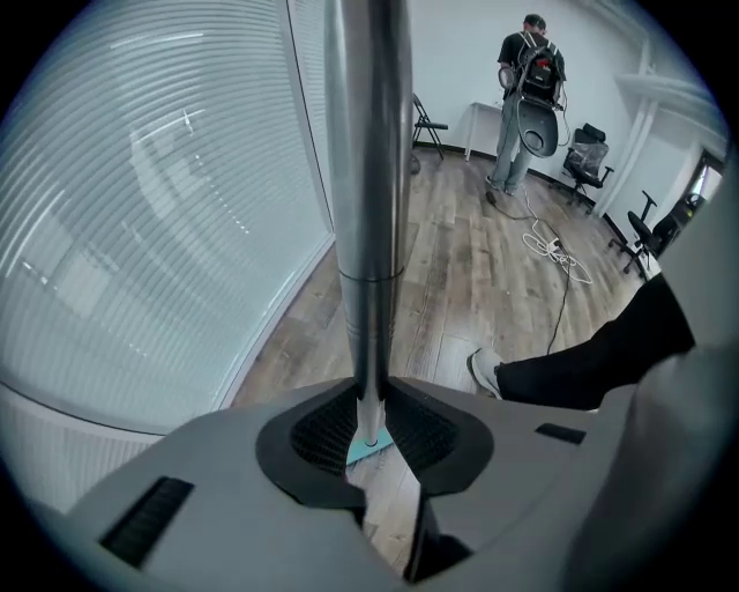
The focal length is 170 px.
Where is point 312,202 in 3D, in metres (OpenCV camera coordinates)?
(-0.248, -0.395, 0.681)

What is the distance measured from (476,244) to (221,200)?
1.035 m

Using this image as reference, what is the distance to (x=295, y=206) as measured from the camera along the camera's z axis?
0.600m

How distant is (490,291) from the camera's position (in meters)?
0.637

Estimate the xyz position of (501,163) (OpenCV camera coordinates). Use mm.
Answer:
(1065, -1061, 1011)

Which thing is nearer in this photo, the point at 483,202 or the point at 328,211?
the point at 328,211

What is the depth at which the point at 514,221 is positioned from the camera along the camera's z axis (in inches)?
36.07

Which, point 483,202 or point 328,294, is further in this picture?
point 483,202

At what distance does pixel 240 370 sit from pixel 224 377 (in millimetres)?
62

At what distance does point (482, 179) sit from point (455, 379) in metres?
1.771

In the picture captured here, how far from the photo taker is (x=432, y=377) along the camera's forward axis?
48.7cm

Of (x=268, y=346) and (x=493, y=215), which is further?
(x=493, y=215)

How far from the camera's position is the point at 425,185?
119.7cm

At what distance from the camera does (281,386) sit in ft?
1.606

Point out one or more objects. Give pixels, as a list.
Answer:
- silver pole [367, 175]

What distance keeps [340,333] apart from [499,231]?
1.031 m

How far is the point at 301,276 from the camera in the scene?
0.708 meters

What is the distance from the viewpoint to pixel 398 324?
59.5 centimetres
